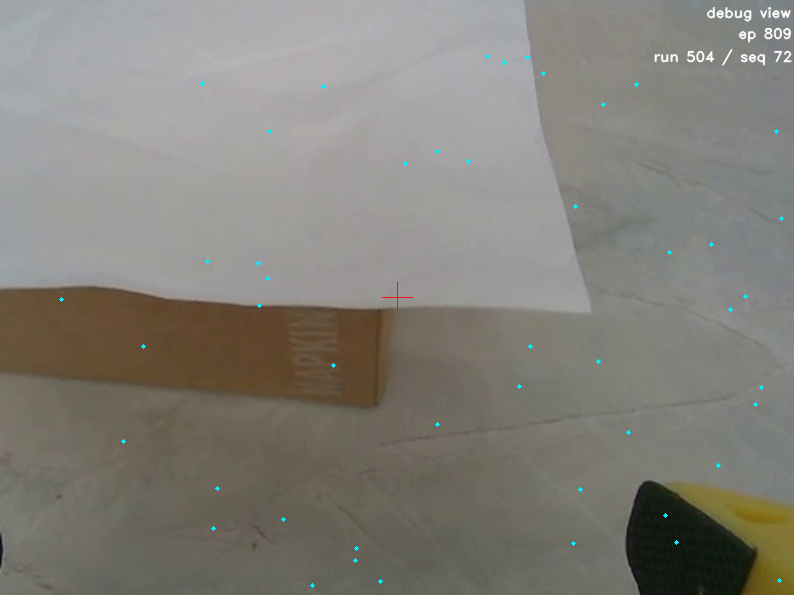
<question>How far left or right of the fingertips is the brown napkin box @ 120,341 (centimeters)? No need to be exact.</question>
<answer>5 centimetres left.</answer>
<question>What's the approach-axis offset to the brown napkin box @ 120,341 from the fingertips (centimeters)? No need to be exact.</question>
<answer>8 centimetres.</answer>
